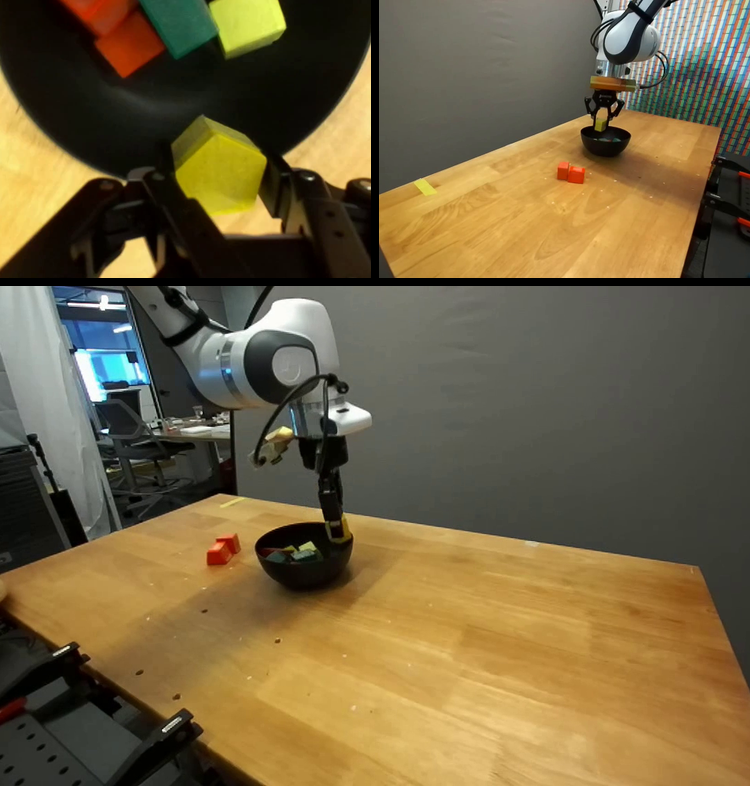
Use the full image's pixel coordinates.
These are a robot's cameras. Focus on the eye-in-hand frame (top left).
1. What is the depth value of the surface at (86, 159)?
0.173 metres
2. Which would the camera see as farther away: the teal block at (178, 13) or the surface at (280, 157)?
the teal block at (178, 13)
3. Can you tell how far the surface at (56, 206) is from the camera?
0.257 metres
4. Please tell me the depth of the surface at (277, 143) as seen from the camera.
0.199 metres
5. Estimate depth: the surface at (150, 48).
0.187 metres
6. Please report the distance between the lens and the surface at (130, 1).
0.171 metres
